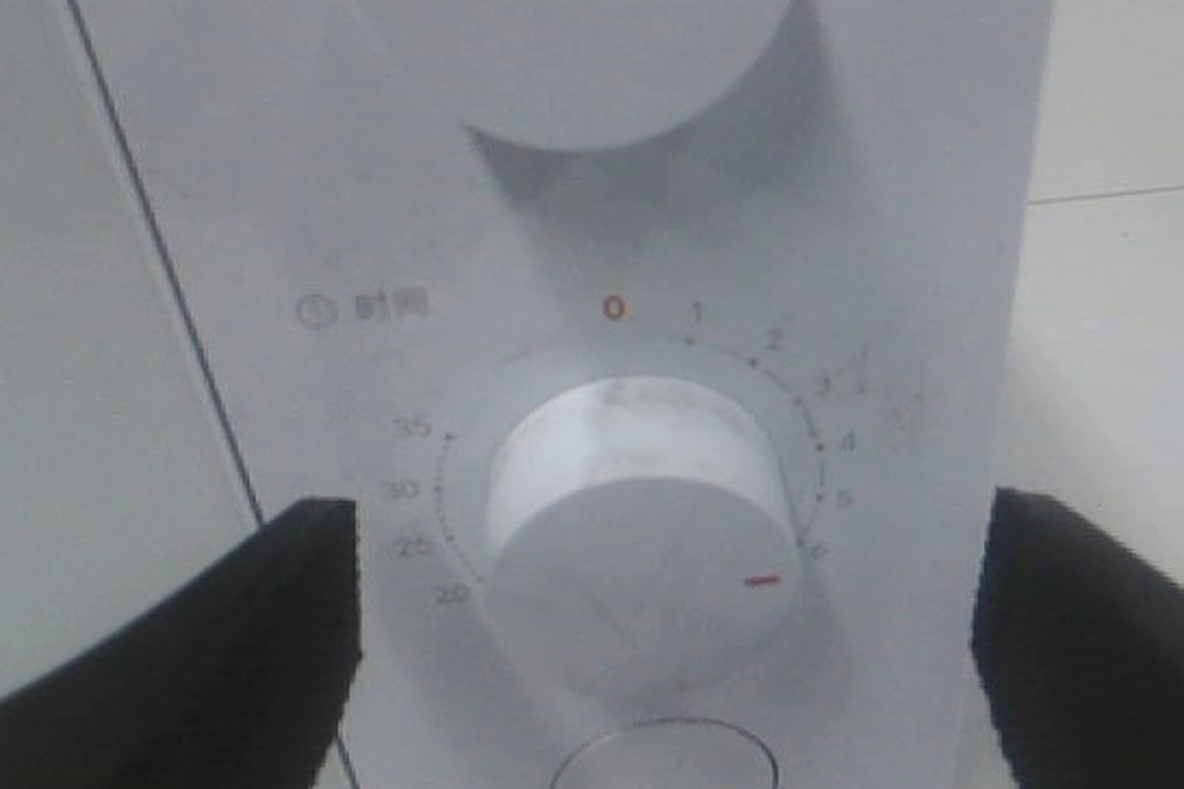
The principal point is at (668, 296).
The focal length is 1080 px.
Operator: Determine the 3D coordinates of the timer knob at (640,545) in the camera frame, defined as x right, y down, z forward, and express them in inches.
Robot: (-0.1, 1.1, 4.7)
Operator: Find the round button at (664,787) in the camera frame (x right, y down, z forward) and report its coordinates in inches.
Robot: (0.0, 3.0, 6.7)
